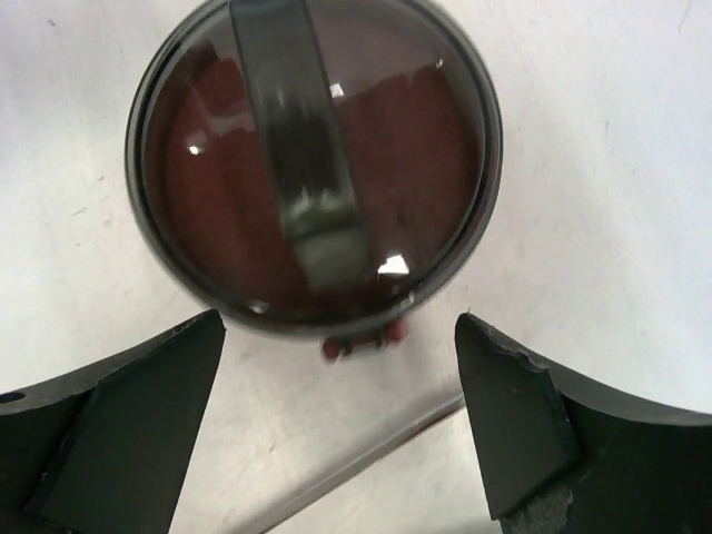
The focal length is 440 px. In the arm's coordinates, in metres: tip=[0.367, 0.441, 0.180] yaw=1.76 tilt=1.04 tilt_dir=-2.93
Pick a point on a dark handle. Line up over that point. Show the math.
Dark handle: at (303, 144)
Spot straight below the gripper: (338, 322)
Error right in the picture ≈ -0.009 m
Error up in the picture ≈ 0.051 m
Picture right, in the arm's axes = (cos(yaw), sin(yaw)) = (cos(1.76), sin(1.76)) = (-0.188, 0.982)
Picture up, in the arm's axes = (-sin(yaw), cos(yaw)) = (-0.982, -0.188)
Move = error right · picture right + error up · picture up = -0.009 · (-0.188, 0.982) + 0.051 · (-0.982, -0.188) = (-0.048, -0.018) m
Goal = tip + move = (0.367, 0.441) + (-0.048, -0.018) = (0.319, 0.423) m
Distance to move = √((-0.048)² + (-0.018)²) = 0.051 m
Lined up before moving (within 0.02 m)? 0.051 ≥ 0.02, so no
